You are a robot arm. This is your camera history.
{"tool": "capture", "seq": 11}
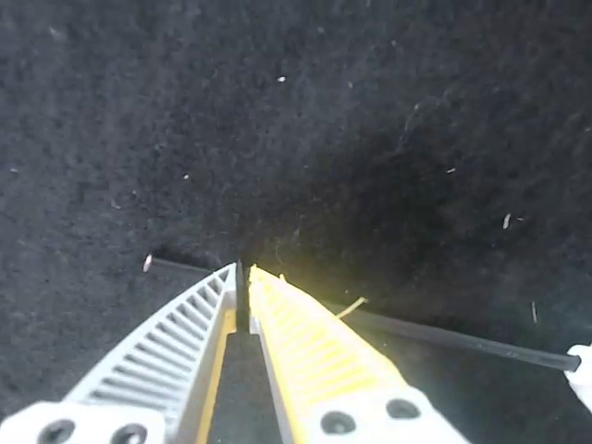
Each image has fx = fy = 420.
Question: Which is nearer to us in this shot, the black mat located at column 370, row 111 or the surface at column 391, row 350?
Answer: black mat located at column 370, row 111

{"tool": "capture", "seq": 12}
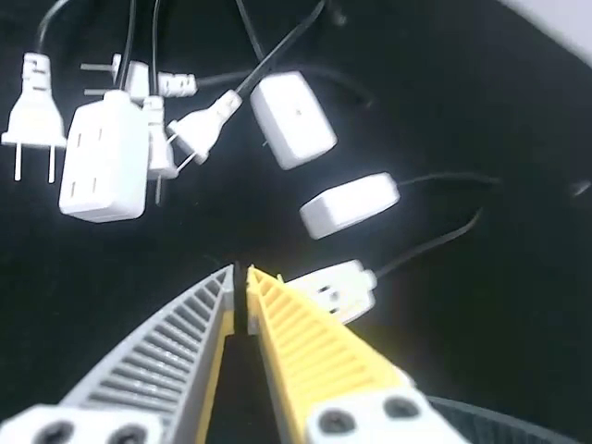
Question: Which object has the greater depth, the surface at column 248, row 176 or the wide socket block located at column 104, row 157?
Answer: surface at column 248, row 176

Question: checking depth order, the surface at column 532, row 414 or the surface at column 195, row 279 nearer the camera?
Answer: surface at column 195, row 279

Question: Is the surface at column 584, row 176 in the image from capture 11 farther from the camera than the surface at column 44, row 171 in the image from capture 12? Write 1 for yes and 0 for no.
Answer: 0

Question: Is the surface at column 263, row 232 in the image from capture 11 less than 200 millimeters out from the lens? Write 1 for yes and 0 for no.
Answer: 1

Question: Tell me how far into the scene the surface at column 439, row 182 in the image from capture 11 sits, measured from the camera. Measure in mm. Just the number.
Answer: 103

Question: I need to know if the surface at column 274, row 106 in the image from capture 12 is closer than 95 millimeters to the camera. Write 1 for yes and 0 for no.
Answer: 0

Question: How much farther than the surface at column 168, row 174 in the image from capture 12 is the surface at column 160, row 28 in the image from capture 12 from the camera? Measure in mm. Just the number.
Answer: 30

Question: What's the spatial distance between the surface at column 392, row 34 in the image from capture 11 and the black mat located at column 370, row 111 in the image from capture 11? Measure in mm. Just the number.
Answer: 16

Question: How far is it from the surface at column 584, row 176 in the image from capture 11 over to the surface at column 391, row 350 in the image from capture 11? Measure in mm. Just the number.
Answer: 68

